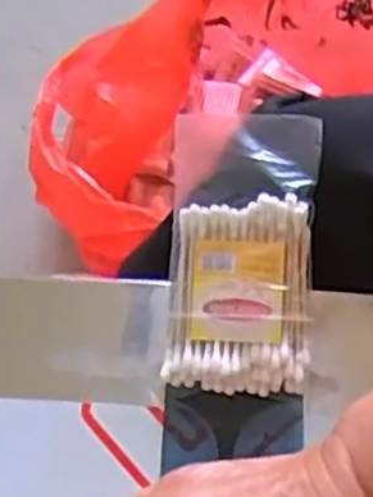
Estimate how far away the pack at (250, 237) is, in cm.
37.9
